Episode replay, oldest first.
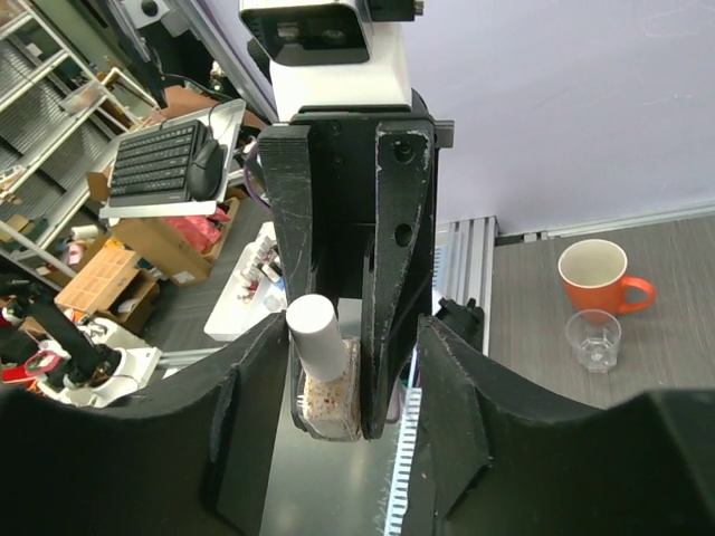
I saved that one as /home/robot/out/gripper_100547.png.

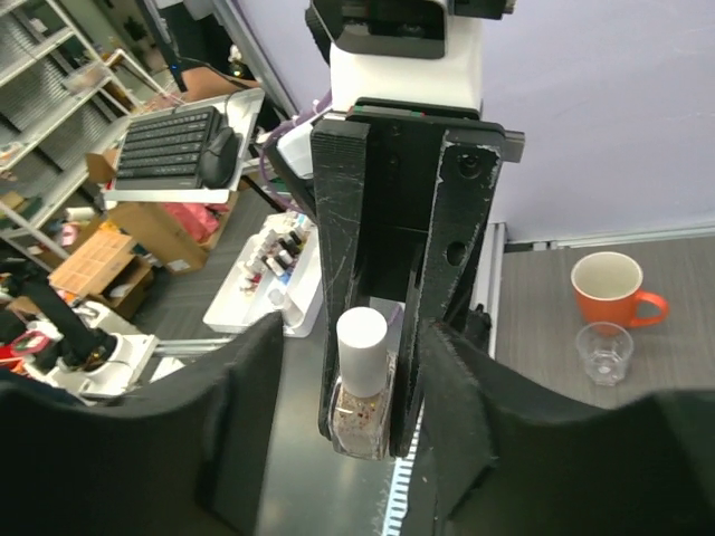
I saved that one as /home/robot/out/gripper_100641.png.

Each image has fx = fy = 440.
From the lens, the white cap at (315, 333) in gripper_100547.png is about 5.4 inches away.
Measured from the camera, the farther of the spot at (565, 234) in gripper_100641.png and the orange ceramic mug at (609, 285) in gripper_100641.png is the spot at (565, 234) in gripper_100641.png.
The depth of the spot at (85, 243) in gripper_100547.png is 124.5 inches.
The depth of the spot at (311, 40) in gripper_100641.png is 25.2 inches.
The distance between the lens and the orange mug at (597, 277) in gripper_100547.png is 23.4 inches.
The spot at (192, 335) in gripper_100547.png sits 93.4 inches from the camera.
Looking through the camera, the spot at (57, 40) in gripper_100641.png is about 132.4 inches away.
